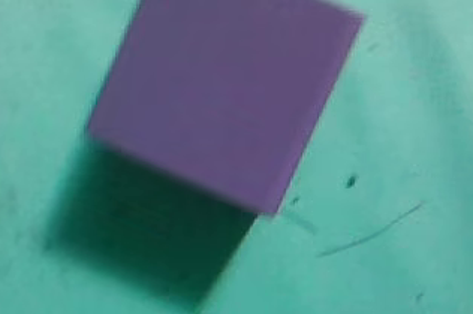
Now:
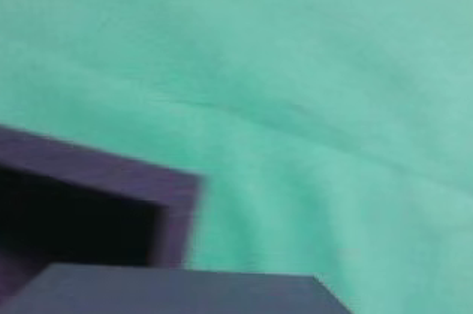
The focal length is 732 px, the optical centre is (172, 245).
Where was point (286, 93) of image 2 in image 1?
out of view
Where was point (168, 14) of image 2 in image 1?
out of view
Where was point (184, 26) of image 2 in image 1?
out of view
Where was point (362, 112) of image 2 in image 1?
out of view
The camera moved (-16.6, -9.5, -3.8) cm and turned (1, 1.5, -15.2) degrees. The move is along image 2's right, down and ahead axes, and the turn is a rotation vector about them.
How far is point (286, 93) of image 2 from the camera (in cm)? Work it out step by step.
Match in image 1: out of view, so can't triangulate
Depth ≈ 28.2 cm
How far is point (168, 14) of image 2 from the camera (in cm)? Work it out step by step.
Match in image 1: out of view, so can't triangulate
Depth ≈ 28.3 cm
